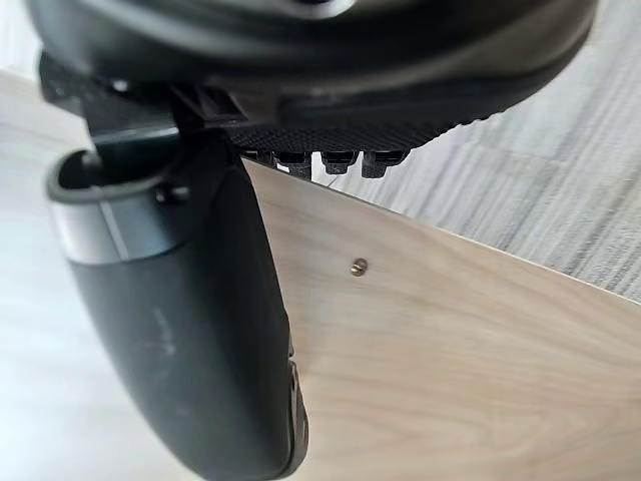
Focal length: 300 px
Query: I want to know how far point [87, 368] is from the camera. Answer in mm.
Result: About 100 mm.
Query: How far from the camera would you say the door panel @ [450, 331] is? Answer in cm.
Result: The depth is 15.9 cm.
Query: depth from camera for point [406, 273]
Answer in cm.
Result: About 13.7 cm from the camera.
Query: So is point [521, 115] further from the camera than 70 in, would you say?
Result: no
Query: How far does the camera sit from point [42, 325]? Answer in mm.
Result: I'd estimate 92 mm.
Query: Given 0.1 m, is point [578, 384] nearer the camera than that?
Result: no
